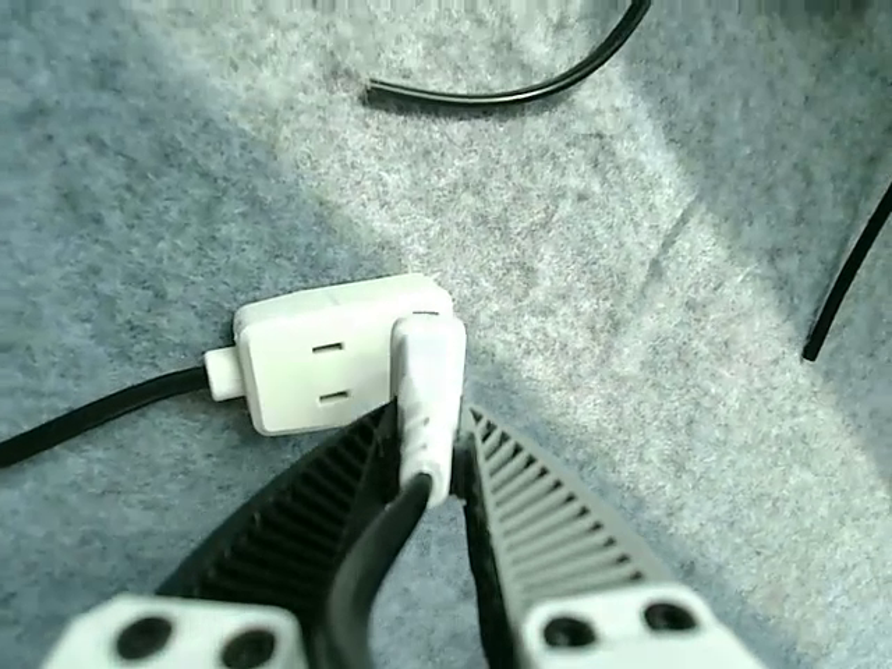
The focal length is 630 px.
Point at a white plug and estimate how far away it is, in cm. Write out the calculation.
Location: (428, 344)
Endpoints: (419, 473), (431, 315)
Span in pixels = √((431 - 419)² + (473 - 315)²) = 158 px
Real span ≈ 3.2 cm
Distance = focal length × real span / span in pixels = 630 × 3.2 / 158 = 12.8 cm
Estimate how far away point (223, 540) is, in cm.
8.9
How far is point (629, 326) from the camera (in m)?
0.21
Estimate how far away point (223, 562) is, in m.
0.09
